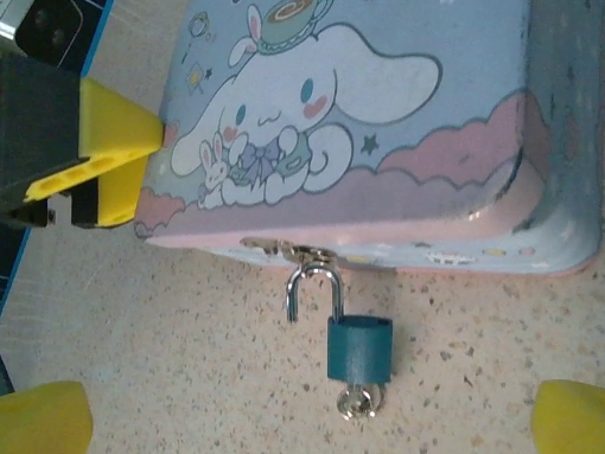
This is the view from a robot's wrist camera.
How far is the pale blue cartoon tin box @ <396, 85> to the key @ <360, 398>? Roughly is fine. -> About 12 cm.
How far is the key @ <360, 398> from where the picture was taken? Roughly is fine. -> About 18 cm.
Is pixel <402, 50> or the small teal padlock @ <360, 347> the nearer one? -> Pixel <402, 50>.
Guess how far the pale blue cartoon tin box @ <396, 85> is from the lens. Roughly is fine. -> About 12 cm.
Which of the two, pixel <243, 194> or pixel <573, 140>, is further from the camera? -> Pixel <243, 194>.
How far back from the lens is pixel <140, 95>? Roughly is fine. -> About 47 cm.
